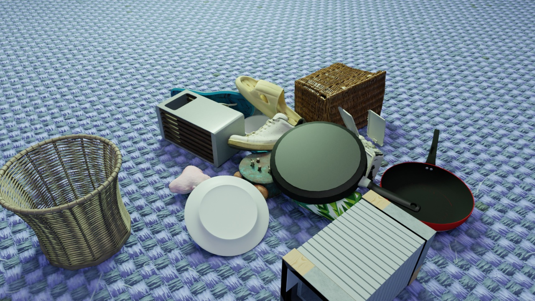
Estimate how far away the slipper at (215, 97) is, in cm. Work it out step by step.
Edges: (172, 89), (254, 112)
Actual span parallel to the image plane ≈ 26.4 cm
Span in pixels = √((254 − 172)² + (112 − 89)²) = 85 px
Focal length ≈ 380 px
Depth = focal length × actual span / span in pixels = 380 × 26.4 / 85 = 118.0 cm
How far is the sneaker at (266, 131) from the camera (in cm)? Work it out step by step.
Edges: (230, 146), (288, 118)
Actual span parallel to the image plane ≈ 17.4 cm
Span in pixels = √((288 − 230)² + (146 − 118)²) = 64 px
Depth = focal length × actual span / span in pixels = 380 × 17.4 / 64 = 103.3 cm
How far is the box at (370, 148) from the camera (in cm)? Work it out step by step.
Edges: (341, 107), (371, 179)
Actual span parallel to the image plane ≈ 19.9 cm
Span in pixels = √((371 − 341)² + (179 − 107)²) = 78 px
Depth = focal length × actual span / span in pixels = 380 × 19.9 / 78 = 96.9 cm
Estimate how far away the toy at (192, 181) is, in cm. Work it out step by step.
Edges: (171, 191), (201, 170)
Actual span parallel to the image plane ≈ 9.3 cm
Span in pixels = √((201 − 171)² + (191 − 170)²) = 37 px
Depth = focal length × actual span / span in pixels = 380 × 9.3 / 37 = 95.5 cm
